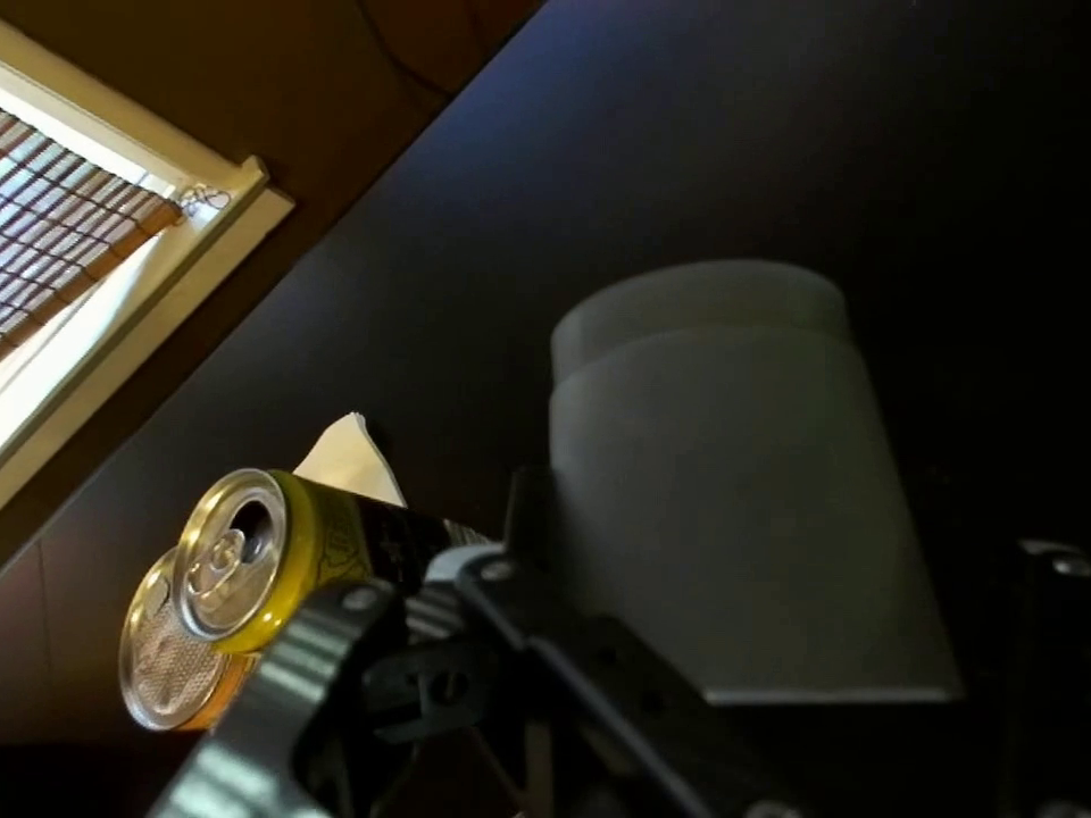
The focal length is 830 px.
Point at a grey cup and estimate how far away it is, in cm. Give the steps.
Pixel: (730, 477)
Edge pixels: (556, 561), (893, 459)
Size in the image = sqrt((893 - 556)^2 + (561 - 459)^2) = 352 px
Real size: about 6.1 cm
Distance = focal length * real size / size in the image = 830 * 6.1 / 352 = 14.4 cm
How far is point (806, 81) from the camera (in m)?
0.37
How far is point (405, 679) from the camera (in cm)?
11.2
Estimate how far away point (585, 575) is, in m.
0.13
